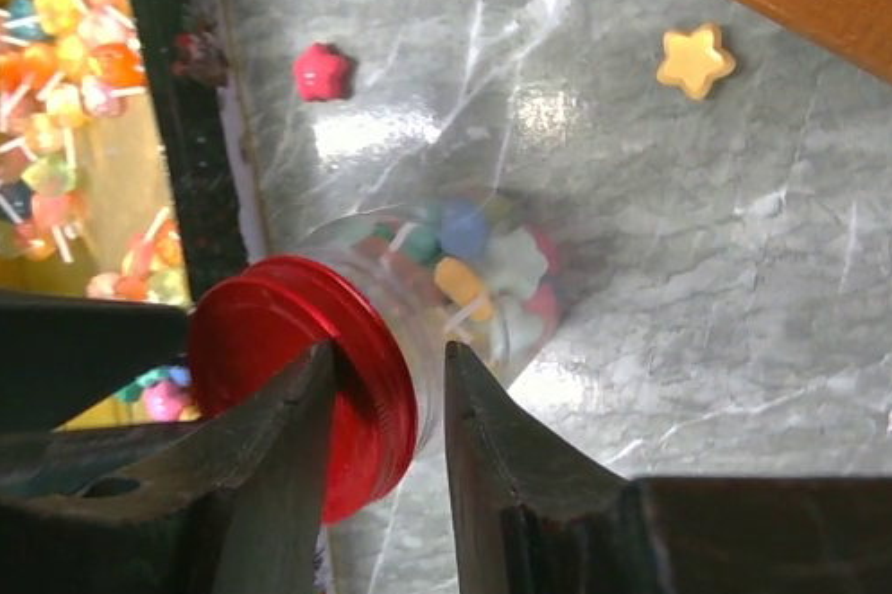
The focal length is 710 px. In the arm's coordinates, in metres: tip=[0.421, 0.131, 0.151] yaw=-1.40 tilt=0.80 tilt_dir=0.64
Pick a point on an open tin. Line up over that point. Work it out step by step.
Open tin: at (22, 79)
Spot straight below the gripper: (391, 357)
Gap right in the picture ≈ -0.272 m
Gap up in the picture ≈ 0.078 m
Picture right, in the arm's axes = (cos(yaw), sin(yaw)) = (cos(-1.40), sin(-1.40)) = (0.170, -0.985)
Picture up, in the arm's axes = (-sin(yaw), cos(yaw)) = (0.985, 0.170)
Move = gap right × picture right + gap up × picture up = -0.272 × (0.170, -0.985) + 0.078 × (0.985, 0.170) = (0.031, 0.281) m
Goal = tip + move = (0.421, 0.131) + (0.031, 0.281) = (0.452, 0.412) m
Distance to move = √(0.031² + 0.281²) = 0.283 m
Already lined up (within 0.02 m)? 0.283 ≥ 0.02, so no
